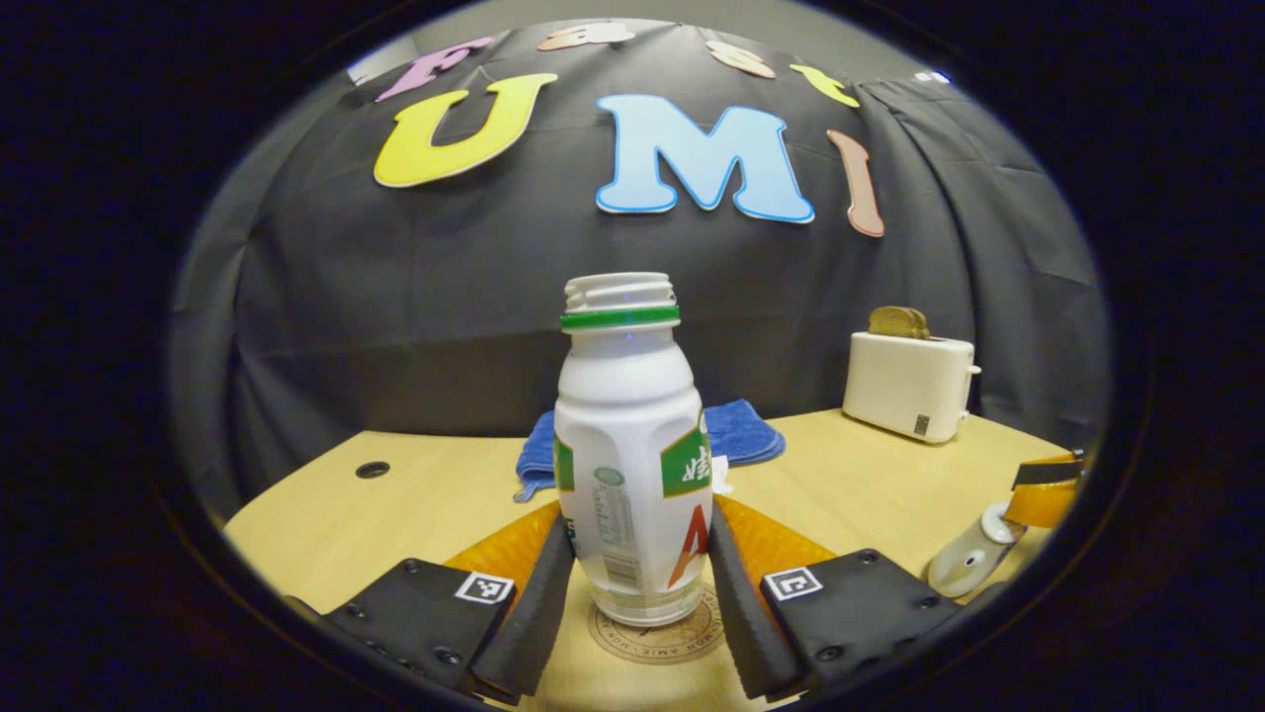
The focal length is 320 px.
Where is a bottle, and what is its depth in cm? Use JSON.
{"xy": [630, 426], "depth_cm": 9.0}
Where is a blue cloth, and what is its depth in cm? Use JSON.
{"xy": [744, 436], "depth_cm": 41.3}
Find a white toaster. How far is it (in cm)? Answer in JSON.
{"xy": [893, 362], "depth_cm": 38.5}
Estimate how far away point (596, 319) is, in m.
0.09
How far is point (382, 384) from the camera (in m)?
0.41
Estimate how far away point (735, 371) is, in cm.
49.5
